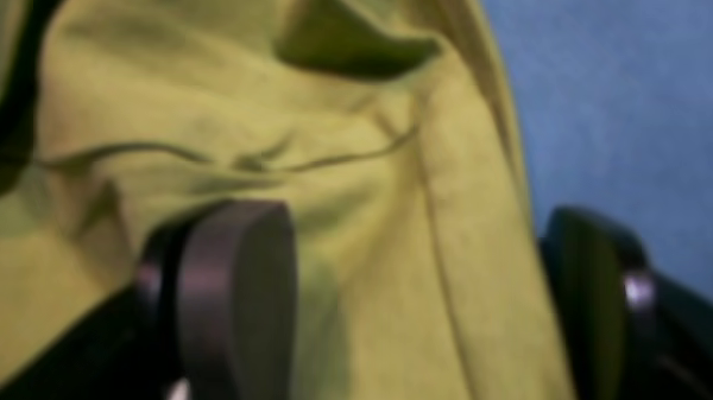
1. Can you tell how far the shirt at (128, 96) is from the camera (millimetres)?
Maybe 119 millimetres.
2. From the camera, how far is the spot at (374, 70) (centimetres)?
Maybe 11.9 centimetres.
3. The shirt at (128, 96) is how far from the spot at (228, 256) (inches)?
Best guess: 1.9 inches.
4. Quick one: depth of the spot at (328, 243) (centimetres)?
The camera is 11.2 centimetres from the spot at (328, 243).
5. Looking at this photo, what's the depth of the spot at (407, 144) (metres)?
That's 0.113 metres.
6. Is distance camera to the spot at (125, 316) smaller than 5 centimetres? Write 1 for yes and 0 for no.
0
